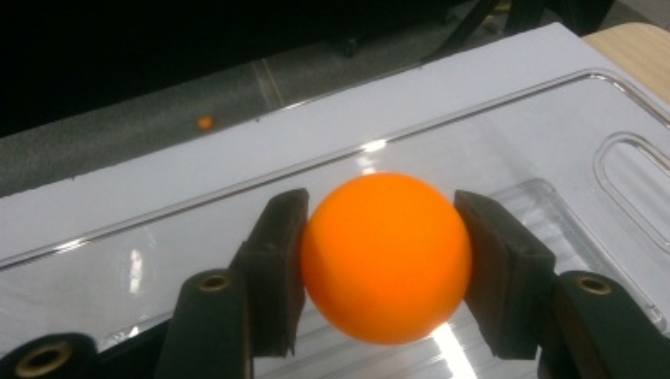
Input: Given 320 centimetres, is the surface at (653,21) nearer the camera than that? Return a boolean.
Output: true
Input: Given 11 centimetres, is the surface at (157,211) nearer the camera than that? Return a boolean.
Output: false
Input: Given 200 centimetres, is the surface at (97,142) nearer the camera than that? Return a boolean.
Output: true
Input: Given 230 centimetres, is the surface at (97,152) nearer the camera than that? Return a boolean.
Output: true
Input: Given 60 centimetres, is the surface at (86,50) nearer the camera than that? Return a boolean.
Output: false
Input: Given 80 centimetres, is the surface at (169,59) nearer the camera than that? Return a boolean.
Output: false
